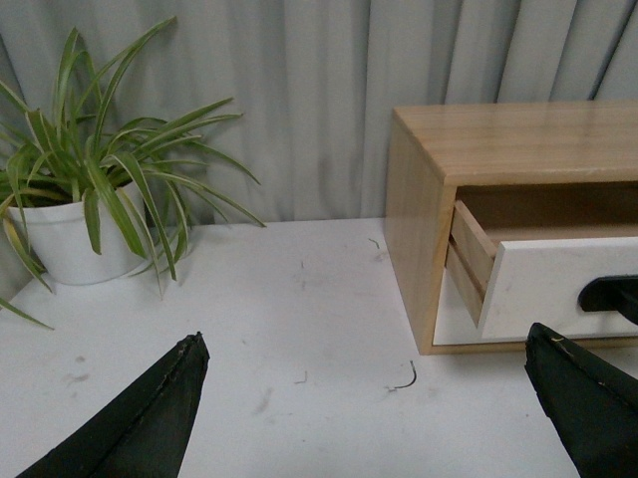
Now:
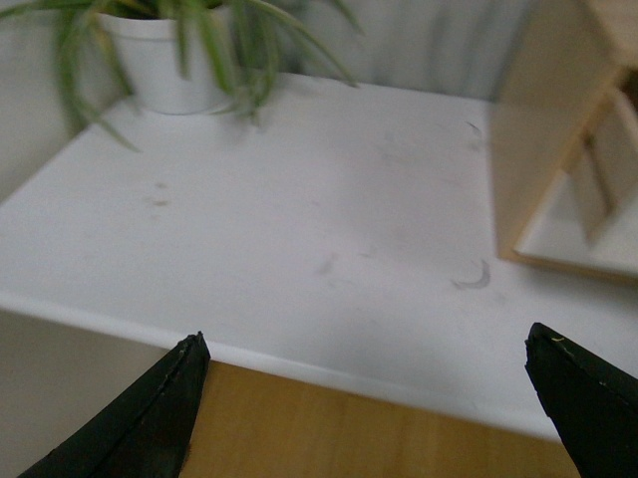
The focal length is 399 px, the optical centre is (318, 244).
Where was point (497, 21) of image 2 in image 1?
[367, 157]
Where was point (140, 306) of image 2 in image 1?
hidden
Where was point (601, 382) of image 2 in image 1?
on the gripper
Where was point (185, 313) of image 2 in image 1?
hidden
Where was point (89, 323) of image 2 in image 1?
out of view
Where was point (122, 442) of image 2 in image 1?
on the gripper
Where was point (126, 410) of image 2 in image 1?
on the gripper
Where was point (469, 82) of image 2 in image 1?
[359, 206]
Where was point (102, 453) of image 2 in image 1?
on the gripper
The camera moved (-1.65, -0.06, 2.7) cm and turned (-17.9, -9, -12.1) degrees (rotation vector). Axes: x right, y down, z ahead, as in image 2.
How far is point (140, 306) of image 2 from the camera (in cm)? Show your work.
Match in image 1: hidden, so can't triangulate
Depth ~ 34.9 cm
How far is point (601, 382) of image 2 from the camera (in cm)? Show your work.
Match in image 1: it moves with the camera, so can't triangulate
Depth ~ 7.5 cm
